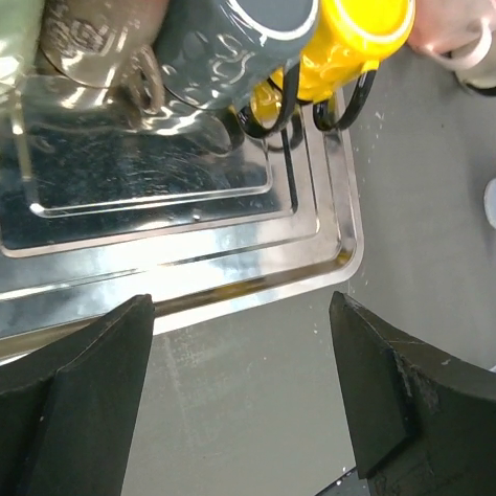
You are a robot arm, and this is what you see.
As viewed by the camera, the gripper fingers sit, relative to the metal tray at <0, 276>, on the right.
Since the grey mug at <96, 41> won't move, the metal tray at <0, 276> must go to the right in the image to meet it.
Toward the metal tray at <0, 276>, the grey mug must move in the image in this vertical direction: down.
